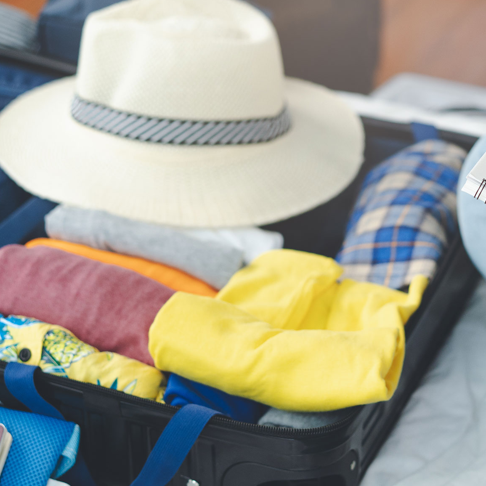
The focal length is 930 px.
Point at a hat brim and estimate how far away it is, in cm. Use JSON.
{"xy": [179, 167], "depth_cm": 87.7}
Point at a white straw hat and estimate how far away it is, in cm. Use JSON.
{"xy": [182, 120], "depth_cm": 86.8}
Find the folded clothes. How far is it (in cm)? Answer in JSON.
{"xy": [289, 335], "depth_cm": 70.4}
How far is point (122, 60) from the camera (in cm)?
87.1
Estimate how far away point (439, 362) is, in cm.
86.9
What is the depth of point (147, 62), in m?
0.85
